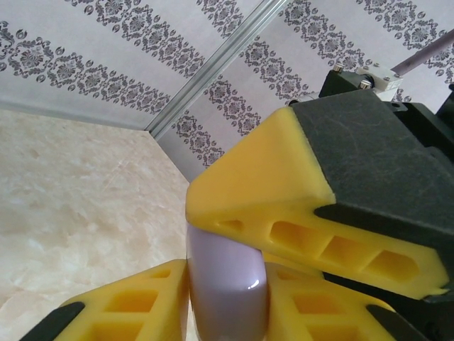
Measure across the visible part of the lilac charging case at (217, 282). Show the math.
True size: about 2.0 cm
Opposite edges: (190, 282), (266, 282)
Apparent size = 266 - 190 = 76 px
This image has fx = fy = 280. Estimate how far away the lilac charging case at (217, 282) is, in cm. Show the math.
Depth = focal length * true size / apparent size = 280 * 2.0 / 76 = 7.4 cm
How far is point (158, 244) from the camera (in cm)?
44.3
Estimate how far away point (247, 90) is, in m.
0.724
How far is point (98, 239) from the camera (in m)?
0.358
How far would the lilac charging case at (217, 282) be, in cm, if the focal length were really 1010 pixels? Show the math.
Depth = focal length * true size / apparent size = 1010 * 2.0 / 76 = 26.6 cm
